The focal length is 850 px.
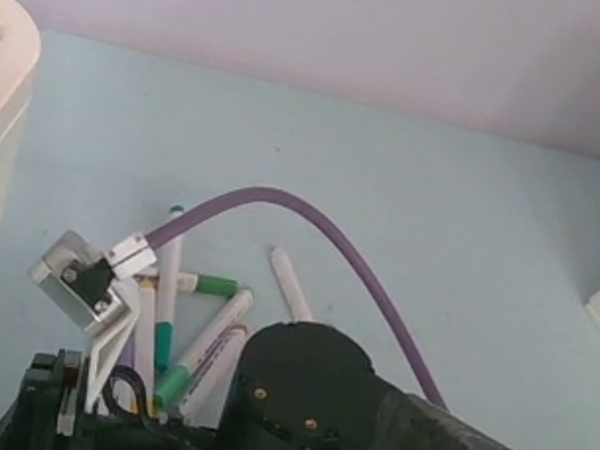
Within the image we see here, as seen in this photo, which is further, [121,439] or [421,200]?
[421,200]

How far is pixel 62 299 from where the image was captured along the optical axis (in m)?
0.346

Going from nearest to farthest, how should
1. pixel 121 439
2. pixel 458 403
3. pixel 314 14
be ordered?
pixel 121 439, pixel 458 403, pixel 314 14

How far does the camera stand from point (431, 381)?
0.633 metres

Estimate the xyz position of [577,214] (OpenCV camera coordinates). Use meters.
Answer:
(0.250, -0.007, 0.849)

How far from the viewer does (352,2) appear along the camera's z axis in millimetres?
746

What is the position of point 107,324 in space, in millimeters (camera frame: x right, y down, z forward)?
(-81, 42, 347)

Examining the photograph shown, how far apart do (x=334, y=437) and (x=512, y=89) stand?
0.605m

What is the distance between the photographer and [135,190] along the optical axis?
0.630 m

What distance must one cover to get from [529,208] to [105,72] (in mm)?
402

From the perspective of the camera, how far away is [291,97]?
2.560 feet

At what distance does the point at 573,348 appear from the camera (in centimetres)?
72.5

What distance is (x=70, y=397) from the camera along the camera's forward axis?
0.337m

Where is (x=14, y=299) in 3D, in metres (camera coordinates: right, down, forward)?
(-0.184, 0.047, 0.525)

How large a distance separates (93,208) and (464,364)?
30.1 centimetres

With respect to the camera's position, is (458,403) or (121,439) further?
(458,403)

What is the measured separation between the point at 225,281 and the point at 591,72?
1.443 feet

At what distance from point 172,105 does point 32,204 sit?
173 millimetres

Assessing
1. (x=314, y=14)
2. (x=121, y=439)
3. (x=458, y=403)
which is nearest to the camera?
(x=121, y=439)

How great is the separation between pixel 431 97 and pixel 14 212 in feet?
1.413

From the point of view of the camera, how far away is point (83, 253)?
35.0cm

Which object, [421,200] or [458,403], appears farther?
[421,200]

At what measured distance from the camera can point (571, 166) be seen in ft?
2.945
